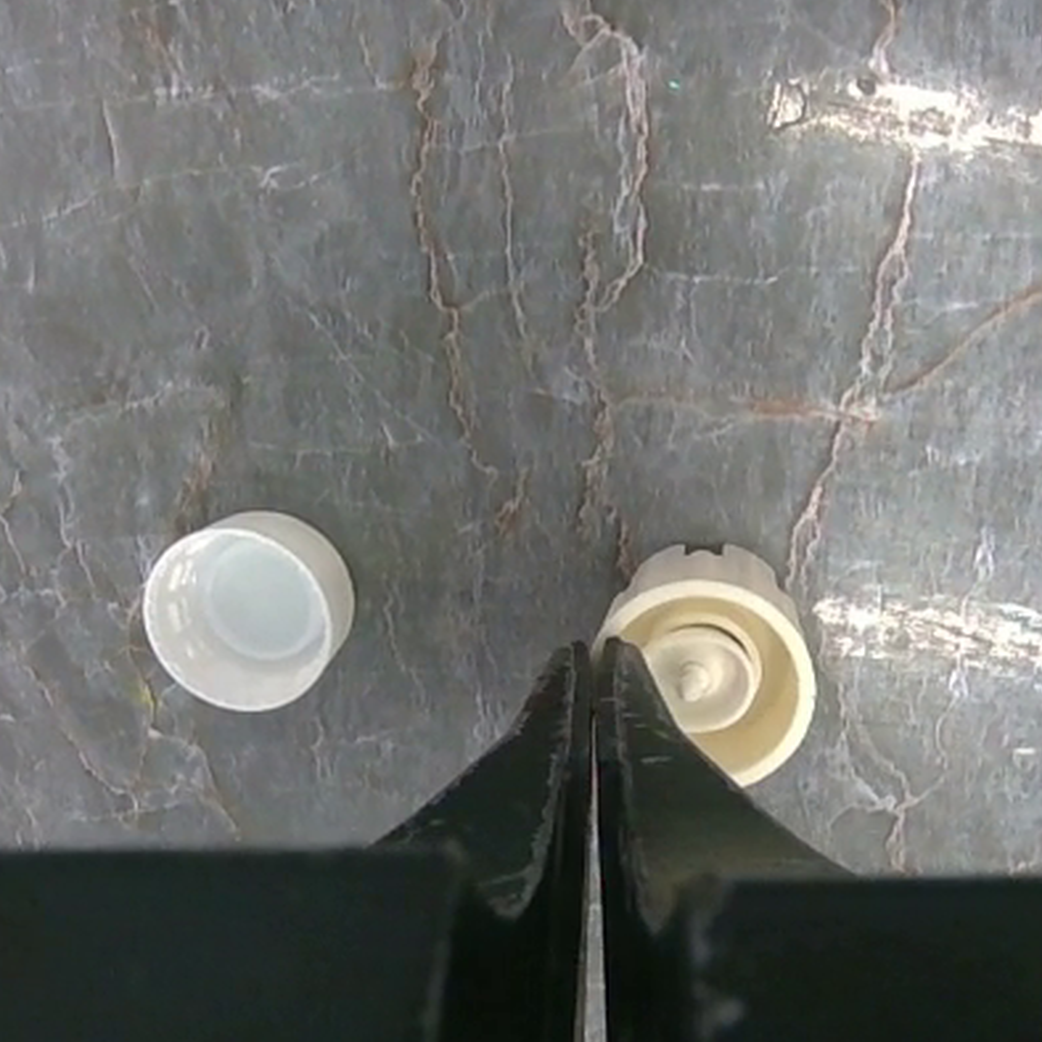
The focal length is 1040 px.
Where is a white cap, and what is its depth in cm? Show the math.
Pixel: (244, 599)
Edge pixels: (160, 658), (342, 567)
Size in pixels = √((342 − 160)² + (658 − 567)²) = 203 px
True size ≈ 3.2 cm
Distance from the camera = focal length × true size ÷ size in pixels = 1040 × 3.2 ÷ 203 = 16.4 cm
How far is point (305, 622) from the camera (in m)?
0.17
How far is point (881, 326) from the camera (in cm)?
15.7
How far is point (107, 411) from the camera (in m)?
0.17
